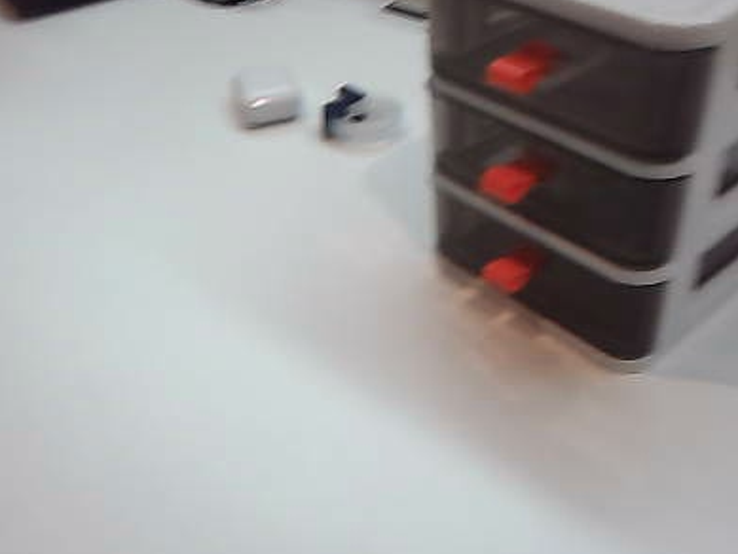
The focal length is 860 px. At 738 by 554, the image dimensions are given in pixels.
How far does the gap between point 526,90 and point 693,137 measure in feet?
0.209

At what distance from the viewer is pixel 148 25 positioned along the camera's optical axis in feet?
2.404

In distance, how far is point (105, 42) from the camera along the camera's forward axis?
71.1 cm

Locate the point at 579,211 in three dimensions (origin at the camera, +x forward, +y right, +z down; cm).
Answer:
(34.0, 8.3, -2.6)

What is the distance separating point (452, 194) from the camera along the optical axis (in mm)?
402

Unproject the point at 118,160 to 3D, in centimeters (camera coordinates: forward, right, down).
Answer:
(56.1, -16.1, -7.5)

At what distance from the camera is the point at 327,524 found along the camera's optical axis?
1.080ft

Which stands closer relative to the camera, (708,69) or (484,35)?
(708,69)

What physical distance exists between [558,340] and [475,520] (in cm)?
10.6

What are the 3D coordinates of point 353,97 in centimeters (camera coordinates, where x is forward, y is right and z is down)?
(56.9, -1.0, -11.8)

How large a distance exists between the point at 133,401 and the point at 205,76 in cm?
32.9

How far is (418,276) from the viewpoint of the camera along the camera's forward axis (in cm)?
44.3

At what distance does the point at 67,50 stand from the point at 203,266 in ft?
1.103

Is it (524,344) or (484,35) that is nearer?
(484,35)

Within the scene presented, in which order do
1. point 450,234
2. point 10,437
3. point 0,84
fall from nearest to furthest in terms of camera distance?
1. point 10,437
2. point 450,234
3. point 0,84

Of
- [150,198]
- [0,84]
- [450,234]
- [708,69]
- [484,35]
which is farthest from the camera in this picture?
[0,84]

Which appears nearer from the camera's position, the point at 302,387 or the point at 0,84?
the point at 302,387

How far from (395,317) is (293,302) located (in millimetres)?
54

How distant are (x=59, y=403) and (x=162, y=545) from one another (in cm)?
10.0

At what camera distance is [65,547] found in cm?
33.1

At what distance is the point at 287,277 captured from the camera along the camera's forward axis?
45.2 cm

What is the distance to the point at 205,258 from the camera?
47.0cm

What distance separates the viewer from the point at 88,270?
1.544 feet
